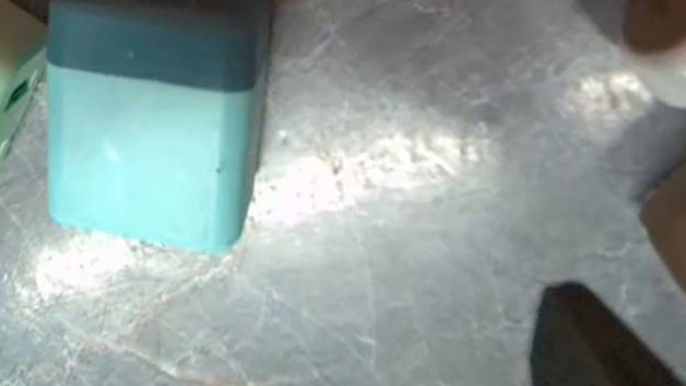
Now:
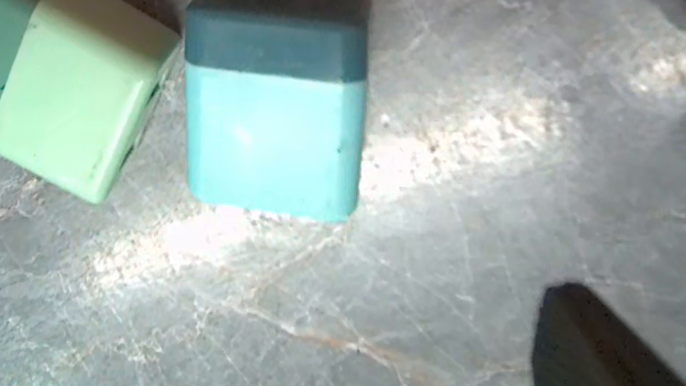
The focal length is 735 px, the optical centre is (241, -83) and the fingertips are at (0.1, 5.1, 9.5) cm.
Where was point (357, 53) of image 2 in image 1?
[246, 58]
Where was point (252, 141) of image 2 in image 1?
[121, 157]
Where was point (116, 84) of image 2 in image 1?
out of view
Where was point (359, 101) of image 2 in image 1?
[248, 114]
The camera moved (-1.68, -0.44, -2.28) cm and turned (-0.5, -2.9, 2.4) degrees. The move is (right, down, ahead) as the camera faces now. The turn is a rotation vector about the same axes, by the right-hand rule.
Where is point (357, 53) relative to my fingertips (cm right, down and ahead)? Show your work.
Same point in image 1: (246, 58)
Lens distortion: small
Without the rotation = (246, 58) rotated by (0.5, 2.9, -2.4) degrees = (289, 51)
Shift in x = 289 - 357 = -68 px
Pixels from centre = 289 - 241 = 48 px
Depth = (focal length · move right - pixels from centre · move ahead) / shift = (735 · (-1.68) - 48 · (-2.28)) / (-68) = (-1234.8 - (-109.44)) / (-68) = -1125.36 / (-68) = 16.5 cm
Right of the camera ≈ 2.6 cm
Down from the camera ≈ 2.8 cm
From the fingertips = (right, down, depth) - fingertips = (2.6, 2.8, 16.5) - (0.1, 5.1, 9.5) = (2.5, -2.3, 7.0) cm
Between the fingers? no
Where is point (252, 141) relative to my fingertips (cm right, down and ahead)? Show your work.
Same point in image 1: (121, 157)
Lens distortion: small
Without the rotation = (121, 157) rotated by (0.5, 2.9, -2.4) degrees = (169, 152)
Shift in x = 169 - 252 = -83 px
Pixels from centre = 169 - 241 = -72 px
Depth = (focal length · move right - pixels from centre · move ahead) / shift = (735 · (-1.68) - (-72) · (-2.28)) / (-83) = (-1234.8 - 164.16) / (-83) = -1398.96 / (-83) = 16.9 cm
Right of the camera ≈ 0.3 cm
Down from the camera ≈ 4.9 cm
From the fingertips = (right, down, depth) - fingertips = (0.3, 4.9, 16.9) - (0.1, 5.1, 9.5) = (0.2, -0.2, 7.4) cm
Between the fingers? no
